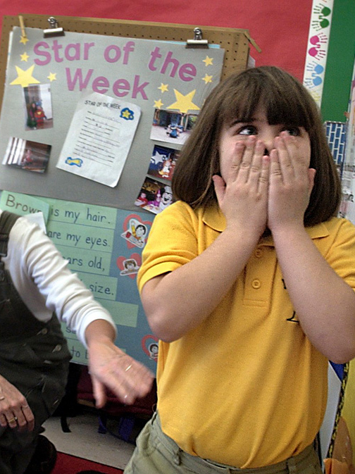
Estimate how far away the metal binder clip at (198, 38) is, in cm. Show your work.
Endpoints: (186, 42), (208, 42)
True size ≈ 9.5 cm
Apparent size = 208 - 186 = 22 px
Focal length ≈ 580 px
Distance from the camera = focal length * true size / apparent size = 580 * 9.5 / 22 = 250.5 cm
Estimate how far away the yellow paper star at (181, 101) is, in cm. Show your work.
Endpoints: (166, 108), (199, 108)
True size ≈ 14.2 cm
Apparent size = 199 - 166 = 33 px
Distance from the camera = focal length * true size / apparent size = 580 * 14.2 / 33 = 249.6 cm
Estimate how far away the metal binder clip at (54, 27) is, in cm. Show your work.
Endpoints: (43, 32), (64, 32)
True size ≈ 9.5 cm
Apparent size = 64 - 43 = 21 px
Distance from the camera = focal length * true size / apparent size = 580 * 9.5 / 21 = 262.4 cm
